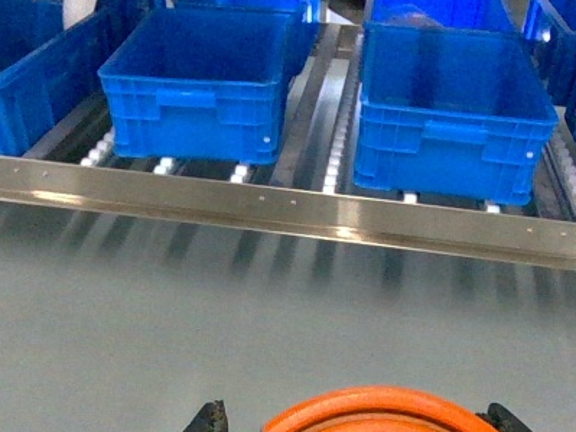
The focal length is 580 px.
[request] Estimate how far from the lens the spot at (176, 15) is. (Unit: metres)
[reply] Estimated at 1.392 m.
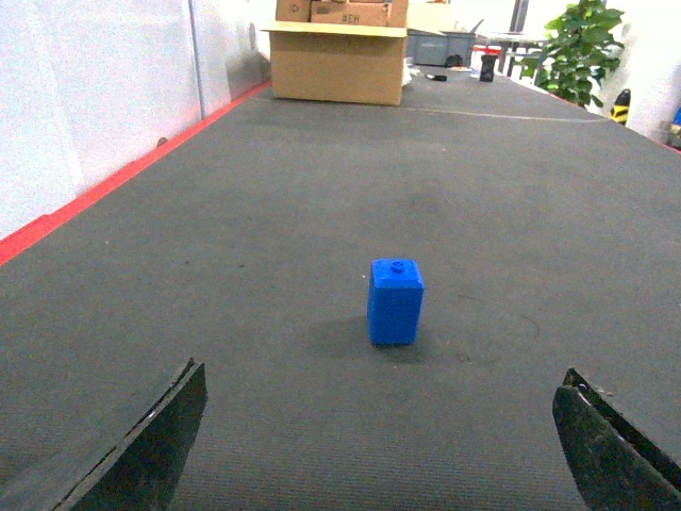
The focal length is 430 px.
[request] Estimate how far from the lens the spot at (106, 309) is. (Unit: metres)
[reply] Estimated at 0.457 m.
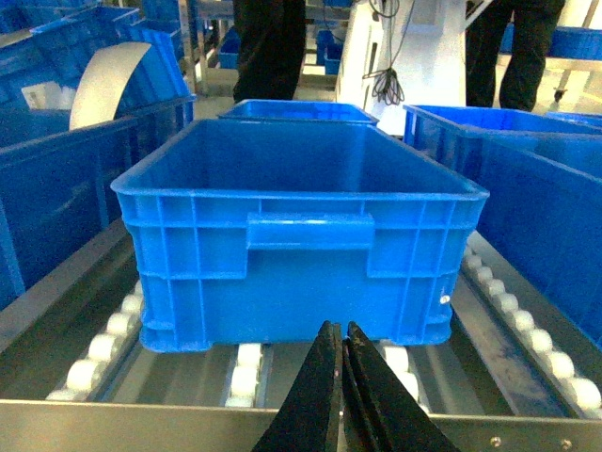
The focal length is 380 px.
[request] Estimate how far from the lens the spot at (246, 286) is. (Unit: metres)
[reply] Estimated at 0.342 m.
